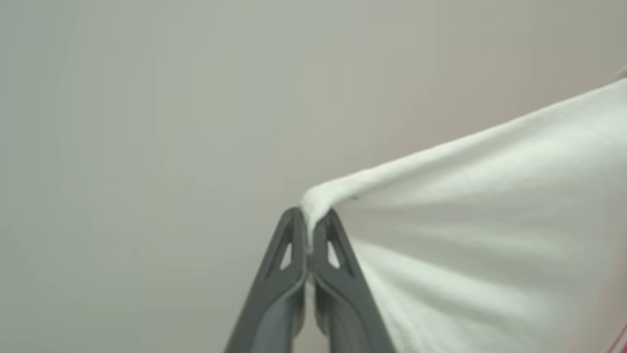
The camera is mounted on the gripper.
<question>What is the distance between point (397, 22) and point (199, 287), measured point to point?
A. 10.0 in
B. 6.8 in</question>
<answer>A. 10.0 in</answer>
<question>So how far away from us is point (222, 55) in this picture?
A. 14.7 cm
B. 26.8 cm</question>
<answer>B. 26.8 cm</answer>
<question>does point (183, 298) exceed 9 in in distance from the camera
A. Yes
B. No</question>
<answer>A. Yes</answer>
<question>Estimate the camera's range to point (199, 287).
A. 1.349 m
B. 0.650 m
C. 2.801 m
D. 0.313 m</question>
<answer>D. 0.313 m</answer>
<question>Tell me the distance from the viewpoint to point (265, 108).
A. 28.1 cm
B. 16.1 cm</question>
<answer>A. 28.1 cm</answer>
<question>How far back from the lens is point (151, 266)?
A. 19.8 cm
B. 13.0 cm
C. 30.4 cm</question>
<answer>C. 30.4 cm</answer>
